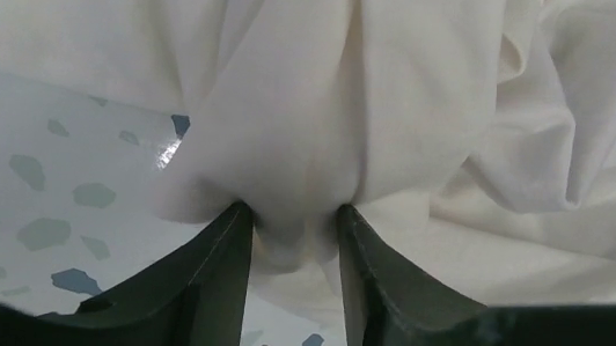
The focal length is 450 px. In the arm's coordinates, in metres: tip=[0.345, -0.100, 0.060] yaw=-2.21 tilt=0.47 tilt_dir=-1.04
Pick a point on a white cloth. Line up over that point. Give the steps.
White cloth: at (431, 42)
Where the gripper would land: (292, 207)
Offset right in the picture ≈ 0.045 m
Offset up in the picture ≈ 0.053 m
Picture right, in the arm's axes = (cos(yaw), sin(yaw)) = (cos(-2.21), sin(-2.21)) = (-0.597, -0.803)
Picture up, in the arm's axes = (-sin(yaw), cos(yaw)) = (0.803, -0.597)
Move = offset right * picture right + offset up * picture up = 0.045 * (-0.597, -0.803) + 0.053 * (0.803, -0.597) = (0.016, -0.068) m
Target = tip + move = (0.345, -0.100) + (0.016, -0.068) = (0.361, -0.168) m
Length of the move = sqrt(0.016^2 + (-0.068)^2) = 0.070 m
Lined up before the move (within 0.02 m)? 0.070 >= 0.02, so no
